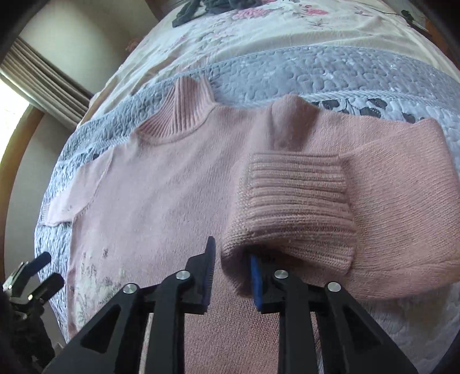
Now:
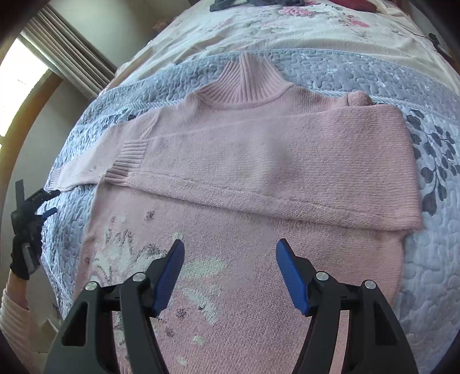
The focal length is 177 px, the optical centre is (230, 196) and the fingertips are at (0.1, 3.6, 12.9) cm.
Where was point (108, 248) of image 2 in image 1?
[83, 279]
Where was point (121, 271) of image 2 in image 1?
[91, 298]
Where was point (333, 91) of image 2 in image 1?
[266, 100]
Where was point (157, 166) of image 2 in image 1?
[109, 206]
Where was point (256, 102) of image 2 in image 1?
[184, 132]
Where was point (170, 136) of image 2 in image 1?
[120, 176]
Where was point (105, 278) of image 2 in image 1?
[83, 303]
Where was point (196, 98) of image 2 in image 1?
[136, 137]
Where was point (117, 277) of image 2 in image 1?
[89, 302]
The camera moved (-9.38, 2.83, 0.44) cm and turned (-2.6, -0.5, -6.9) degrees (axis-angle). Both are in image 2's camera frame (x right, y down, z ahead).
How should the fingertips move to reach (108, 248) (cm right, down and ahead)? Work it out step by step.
Match in image 1: (83, 279)
Lens distortion: too large to triangulate
Depth by eye ≈ 21.0 cm
Right of the camera ≈ -18.3 cm
Down from the camera ≈ 7.9 cm
From the fingertips = (right, down, depth) − fingertips = (-18.3, 7.9, 21.0) − (0.1, 3.6, 12.9) = (-18.4, 4.3, 8.1) cm
Would closing now pinch that exact spot? no
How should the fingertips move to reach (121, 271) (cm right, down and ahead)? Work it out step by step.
Match in image 1: (91, 298)
Lens distortion: too large to triangulate
Depth by eye ≈ 18.3 cm
Right of the camera ≈ -14.1 cm
Down from the camera ≈ 9.8 cm
From the fingertips = (right, down, depth) − fingertips = (-14.1, 9.8, 18.3) − (0.1, 3.6, 12.9) = (-14.2, 6.2, 5.4) cm
Would closing now pinch that exact spot? no
